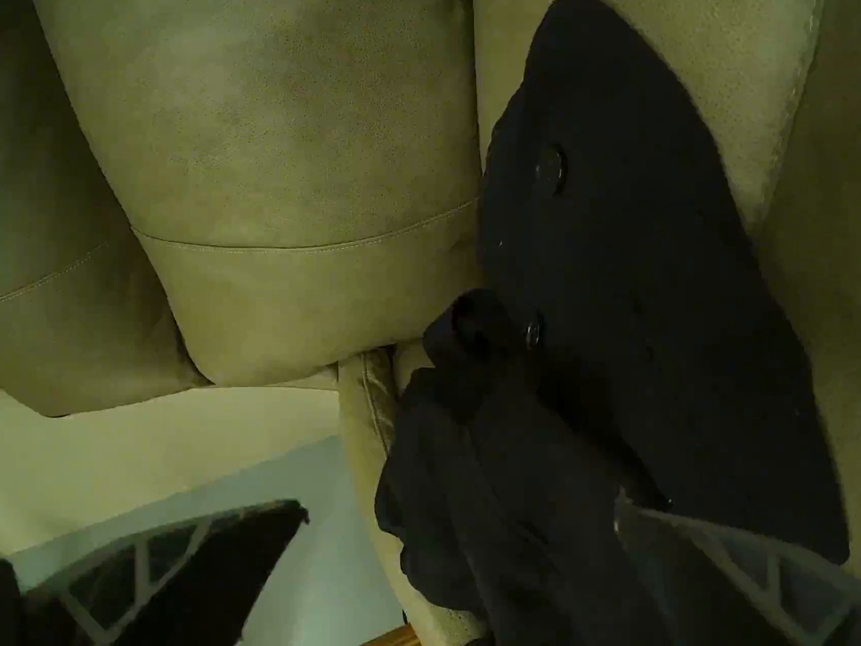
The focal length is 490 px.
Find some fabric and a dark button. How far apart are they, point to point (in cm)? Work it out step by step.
Fabric: at (262, 45), depth ≈ 31.5 cm
Dark button: at (551, 168), depth ≈ 22.7 cm
Offset across the image ≈ 22.1 cm
Depth offset = 31.5 - 22.7 = 8.8 cm
Straight-line distance = √(offset across the image² + depth offset²) = √(22.1² + 8.8²) = 23.8 cm
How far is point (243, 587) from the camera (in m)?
0.092
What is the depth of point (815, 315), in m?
0.155
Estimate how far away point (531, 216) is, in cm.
25.7
